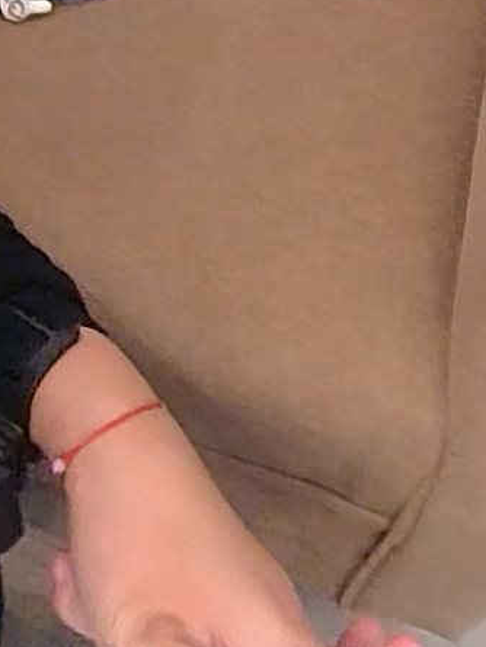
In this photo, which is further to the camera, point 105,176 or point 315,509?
point 315,509

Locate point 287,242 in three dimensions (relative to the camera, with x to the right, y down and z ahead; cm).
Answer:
(2.0, -3.6, 36.3)

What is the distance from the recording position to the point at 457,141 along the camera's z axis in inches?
15.11

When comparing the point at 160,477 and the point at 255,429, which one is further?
the point at 255,429

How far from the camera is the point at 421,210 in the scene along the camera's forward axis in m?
0.368

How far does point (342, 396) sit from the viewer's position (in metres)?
0.357

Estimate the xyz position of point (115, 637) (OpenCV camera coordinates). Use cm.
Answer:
(-3.9, 9.5, 25.9)

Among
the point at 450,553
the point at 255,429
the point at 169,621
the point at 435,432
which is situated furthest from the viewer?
the point at 450,553

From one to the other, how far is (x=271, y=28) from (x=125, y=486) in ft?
0.884

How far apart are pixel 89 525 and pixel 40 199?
0.163 metres

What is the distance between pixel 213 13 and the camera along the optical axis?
0.434 metres

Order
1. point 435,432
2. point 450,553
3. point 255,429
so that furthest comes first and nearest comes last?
point 450,553 → point 255,429 → point 435,432

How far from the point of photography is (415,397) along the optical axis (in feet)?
1.144

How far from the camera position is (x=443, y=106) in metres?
0.395

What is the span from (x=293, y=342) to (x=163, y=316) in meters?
0.057

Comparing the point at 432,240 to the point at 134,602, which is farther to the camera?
the point at 432,240

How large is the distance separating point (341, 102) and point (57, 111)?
5.54 inches

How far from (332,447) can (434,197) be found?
124 mm

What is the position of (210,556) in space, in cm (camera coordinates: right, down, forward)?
(-1.0, 7.3, 26.7)

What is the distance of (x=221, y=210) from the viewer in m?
0.369

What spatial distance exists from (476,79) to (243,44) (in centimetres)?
12.1

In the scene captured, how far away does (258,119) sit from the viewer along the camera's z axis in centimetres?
39.1

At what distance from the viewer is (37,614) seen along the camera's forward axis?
2.232 ft
